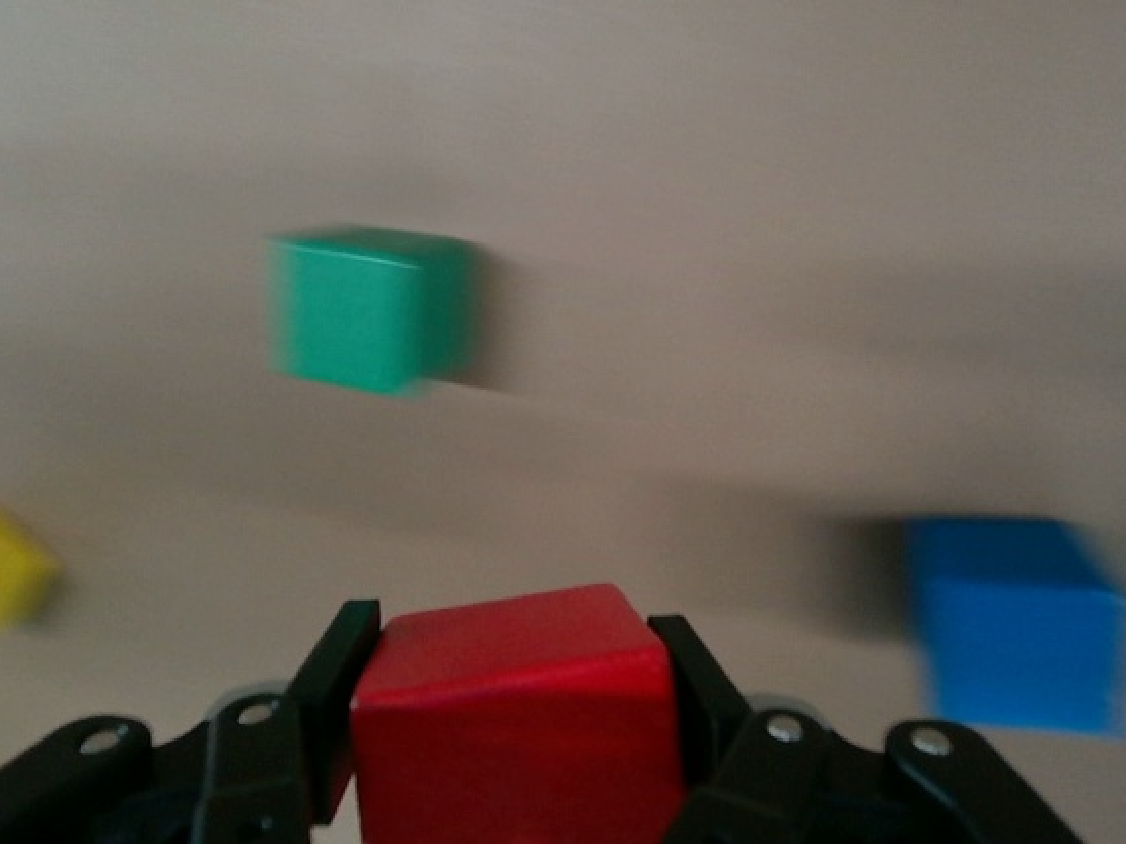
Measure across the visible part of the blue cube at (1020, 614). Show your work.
Actual size ≈ 6.5 cm
Edge pixels: (1020, 518), (1020, 729)
Size in pixels = 729 - 518 = 211 px
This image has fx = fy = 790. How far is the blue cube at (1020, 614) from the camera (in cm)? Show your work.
Distance = focal length × actual size / size in pixels = 790 × 6.5 / 211 = 24.3 cm
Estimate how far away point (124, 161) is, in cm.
32.6
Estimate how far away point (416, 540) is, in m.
0.332
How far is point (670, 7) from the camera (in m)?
0.255
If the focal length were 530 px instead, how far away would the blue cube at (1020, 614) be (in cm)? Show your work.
Distance = focal length × actual size / size in pixels = 530 × 6.5 / 211 = 16.3 cm
